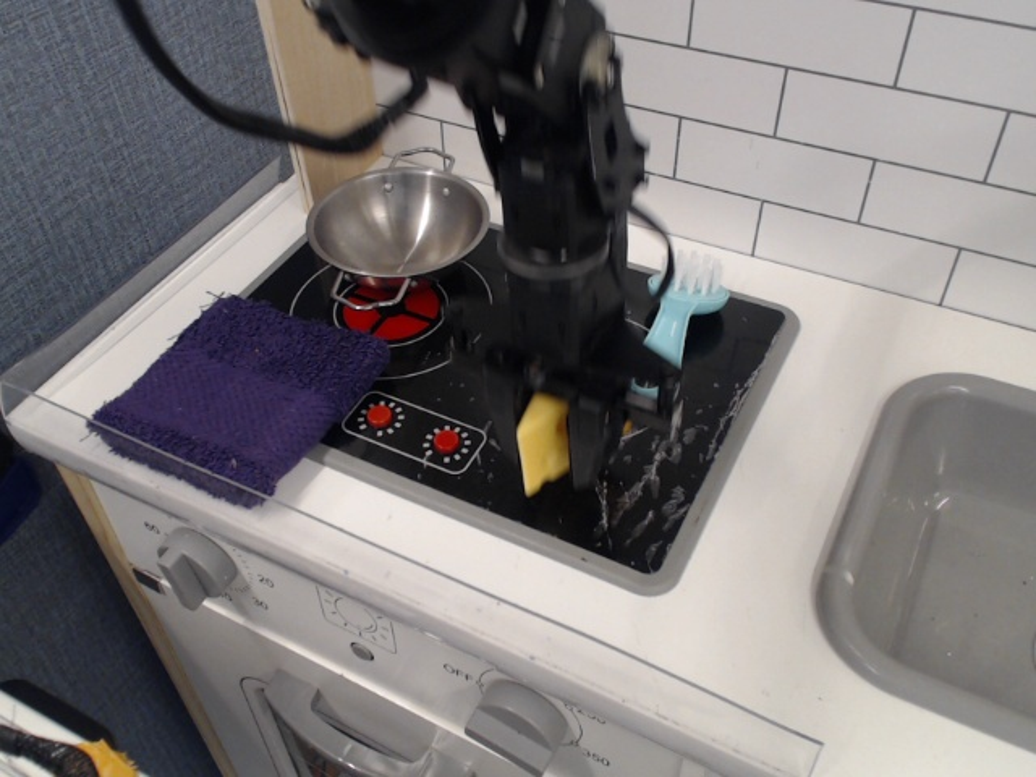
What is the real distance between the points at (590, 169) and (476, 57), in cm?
7.1
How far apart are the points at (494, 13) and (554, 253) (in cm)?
11.9
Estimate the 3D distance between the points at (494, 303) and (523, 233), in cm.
6.1
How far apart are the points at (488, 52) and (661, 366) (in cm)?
14.7
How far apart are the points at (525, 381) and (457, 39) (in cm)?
18.8
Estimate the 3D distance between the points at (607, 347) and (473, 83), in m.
0.126
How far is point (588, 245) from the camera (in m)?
0.349
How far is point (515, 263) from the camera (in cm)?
34.4
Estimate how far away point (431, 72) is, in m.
0.285
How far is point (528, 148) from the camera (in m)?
0.335
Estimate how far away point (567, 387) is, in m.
0.393
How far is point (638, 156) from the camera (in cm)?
34.8
